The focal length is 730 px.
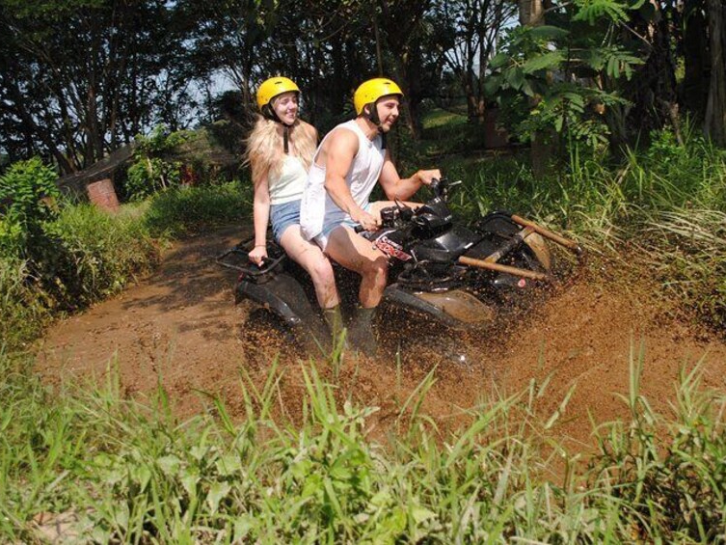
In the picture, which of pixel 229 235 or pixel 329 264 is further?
pixel 229 235

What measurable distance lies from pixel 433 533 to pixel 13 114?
17525 mm

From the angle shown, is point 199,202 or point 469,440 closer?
point 469,440

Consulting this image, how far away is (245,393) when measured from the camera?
2741 mm

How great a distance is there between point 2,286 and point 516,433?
474cm

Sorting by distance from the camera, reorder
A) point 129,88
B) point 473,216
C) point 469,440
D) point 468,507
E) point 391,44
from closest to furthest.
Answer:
point 468,507 < point 469,440 < point 473,216 < point 391,44 < point 129,88

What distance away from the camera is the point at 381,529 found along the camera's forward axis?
2.19 meters

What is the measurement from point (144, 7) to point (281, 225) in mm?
13127

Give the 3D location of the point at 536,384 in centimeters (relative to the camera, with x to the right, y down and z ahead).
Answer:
(92, 59, 385)

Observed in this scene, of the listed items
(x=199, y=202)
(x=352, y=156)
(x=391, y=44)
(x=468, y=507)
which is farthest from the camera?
(x=199, y=202)

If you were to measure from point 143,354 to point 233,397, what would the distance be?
5.41ft

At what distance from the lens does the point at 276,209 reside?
4.83 metres

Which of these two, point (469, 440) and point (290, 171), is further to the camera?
point (290, 171)

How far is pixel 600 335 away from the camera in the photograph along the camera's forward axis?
4263 millimetres

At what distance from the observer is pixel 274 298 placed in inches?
173

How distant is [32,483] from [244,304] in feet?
7.08

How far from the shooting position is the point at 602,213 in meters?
5.17

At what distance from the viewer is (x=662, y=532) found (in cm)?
238

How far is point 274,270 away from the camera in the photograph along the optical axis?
454cm

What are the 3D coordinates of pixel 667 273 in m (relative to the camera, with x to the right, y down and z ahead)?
(1.90, 0.01, 4.54)

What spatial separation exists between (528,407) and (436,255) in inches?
53.5

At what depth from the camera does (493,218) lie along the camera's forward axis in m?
4.30

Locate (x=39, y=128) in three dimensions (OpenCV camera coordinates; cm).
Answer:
(-764, -339, 1719)
